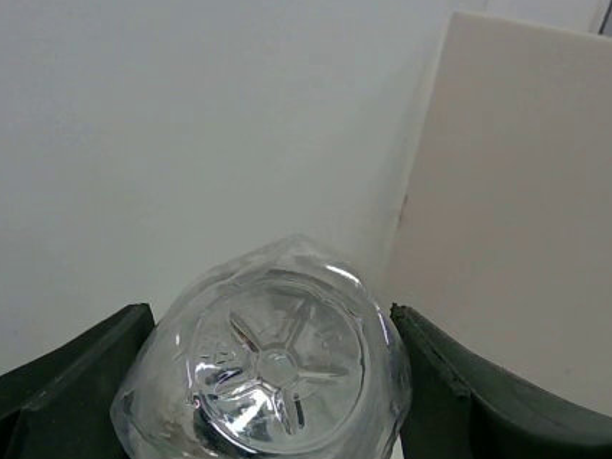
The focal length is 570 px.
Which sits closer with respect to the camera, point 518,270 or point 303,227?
point 303,227

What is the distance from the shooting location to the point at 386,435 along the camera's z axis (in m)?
0.121

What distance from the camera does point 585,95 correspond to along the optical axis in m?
0.663

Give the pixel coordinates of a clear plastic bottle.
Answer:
(266, 387)

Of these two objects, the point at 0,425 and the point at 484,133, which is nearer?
the point at 0,425

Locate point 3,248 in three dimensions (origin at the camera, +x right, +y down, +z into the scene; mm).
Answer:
(-176, 11, 323)

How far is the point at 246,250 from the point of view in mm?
535

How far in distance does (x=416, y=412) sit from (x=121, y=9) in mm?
309

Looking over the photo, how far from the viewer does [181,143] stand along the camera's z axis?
16.39 inches

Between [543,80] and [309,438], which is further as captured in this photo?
[543,80]

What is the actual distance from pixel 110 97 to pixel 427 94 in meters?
0.505

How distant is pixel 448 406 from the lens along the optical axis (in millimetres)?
92

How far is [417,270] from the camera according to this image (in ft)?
2.718

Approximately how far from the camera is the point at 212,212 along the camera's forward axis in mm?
474

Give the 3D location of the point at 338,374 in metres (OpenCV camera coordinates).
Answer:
(0.007, 0.031, 0.121)

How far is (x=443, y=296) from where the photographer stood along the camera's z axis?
2.685ft

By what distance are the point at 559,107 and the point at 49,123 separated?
579 mm

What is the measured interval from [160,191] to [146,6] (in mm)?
127
